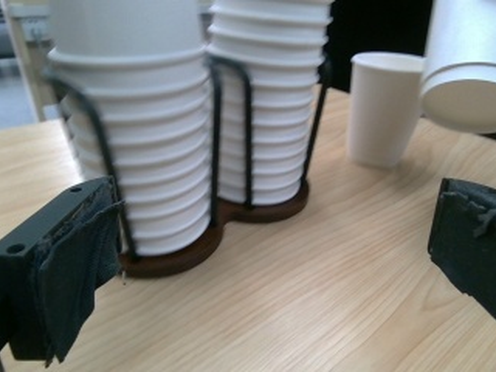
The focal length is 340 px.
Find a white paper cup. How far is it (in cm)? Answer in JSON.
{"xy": [385, 109], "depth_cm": 33.7}
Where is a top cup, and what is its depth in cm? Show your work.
Position in the image: (110, 27)
Endpoints: (50, 28), (200, 28)
Span in pixels = 200 - 50 = 150 px
Actual span ≈ 7.5 cm
Depth = focal length · actual span / span in pixels = 340 · 7.5 / 150 = 17.0 cm
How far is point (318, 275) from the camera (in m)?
0.235
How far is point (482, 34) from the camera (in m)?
0.207
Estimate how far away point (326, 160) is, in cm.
38.6
